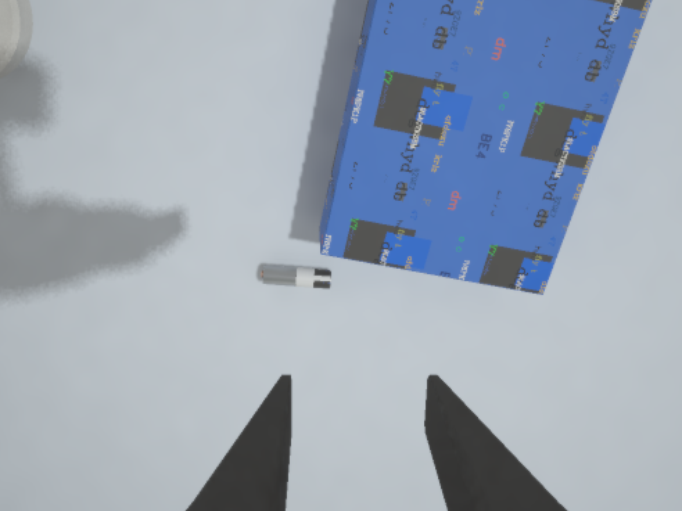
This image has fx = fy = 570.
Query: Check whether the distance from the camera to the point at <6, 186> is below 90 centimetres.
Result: Yes
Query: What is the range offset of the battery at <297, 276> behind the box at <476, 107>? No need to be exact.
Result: Close to 8 centimetres.
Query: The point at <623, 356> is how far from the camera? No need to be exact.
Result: 47 centimetres, roughly.
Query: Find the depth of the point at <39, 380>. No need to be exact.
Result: That's 45 centimetres.
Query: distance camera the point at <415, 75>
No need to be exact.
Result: Roughly 33 centimetres from the viewpoint.
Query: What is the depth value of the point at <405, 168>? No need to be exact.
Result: The point at <405, 168> sits about 35 centimetres away.
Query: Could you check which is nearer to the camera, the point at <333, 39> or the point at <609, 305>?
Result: That would be the point at <333, 39>.
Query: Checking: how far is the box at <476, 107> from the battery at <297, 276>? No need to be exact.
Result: Close to 17 centimetres.
